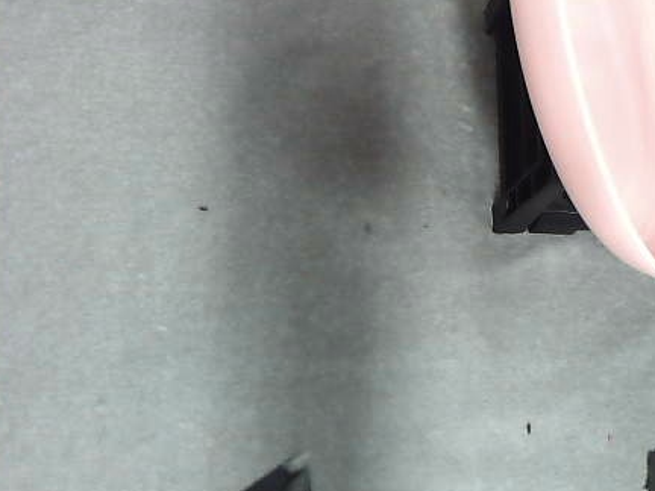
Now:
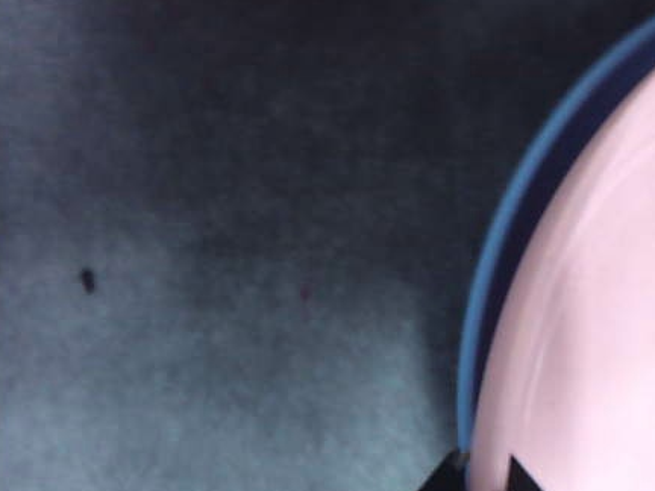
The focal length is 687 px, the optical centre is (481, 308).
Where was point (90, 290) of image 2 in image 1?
[528, 432]
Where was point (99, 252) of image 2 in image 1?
[532, 416]
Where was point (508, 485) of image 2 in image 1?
on the gripper
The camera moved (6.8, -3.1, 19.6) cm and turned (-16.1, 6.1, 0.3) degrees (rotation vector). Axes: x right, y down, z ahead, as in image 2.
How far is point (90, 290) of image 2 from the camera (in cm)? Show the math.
Match in image 1: (528, 432)
Lens distortion: small
With the camera's turn undone = (528, 432) rotated by (16.1, -6.1, -0.3) degrees = (454, 237)
Shift in x = 454 - 90 = 364 px
Pixels from centre = 454 - 481 = -27 px
Depth = (focal length × move right - pixels from centre × move ahead) / shift = (687 × 6.8 - (-27) × 19.6) / 364 = (4671.6 - (-529.2)) / 364 = 5200.8 / 364 = 14.3 cm
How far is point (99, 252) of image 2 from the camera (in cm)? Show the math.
Match in image 1: (532, 416)
Lens distortion: small
With the camera's turn undone = (532, 416) rotated by (16.1, -6.1, -0.3) degrees = (458, 221)
Shift in x = 458 - 99 = 359 px
Pixels from centre = 458 - 481 = -23 px
Depth = (focal length × move right - pixels from centre × move ahead) / shift = (687 × 6.8 - (-23) × 19.6) / 359 = (4671.6 - (-450.8)) / 359 = 5122.4 / 359 = 14.3 cm
